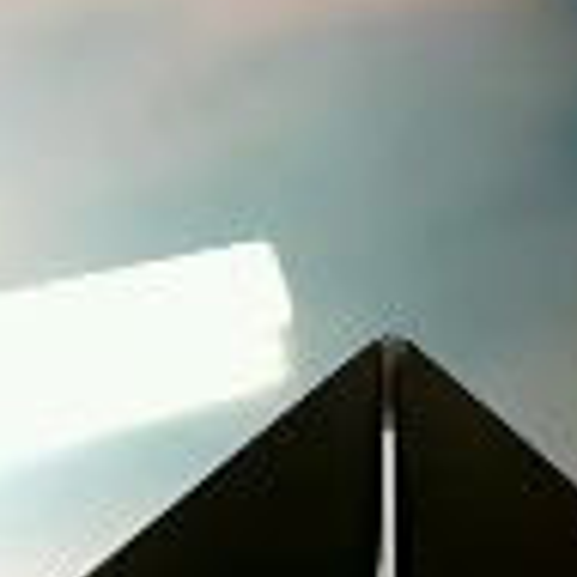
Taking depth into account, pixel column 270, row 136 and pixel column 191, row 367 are 10.3 centimetres apart.
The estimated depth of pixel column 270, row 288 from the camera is 56.0 centimetres.
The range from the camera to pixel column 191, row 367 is 53.7 centimetres.
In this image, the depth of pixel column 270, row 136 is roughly 58.1 centimetres.
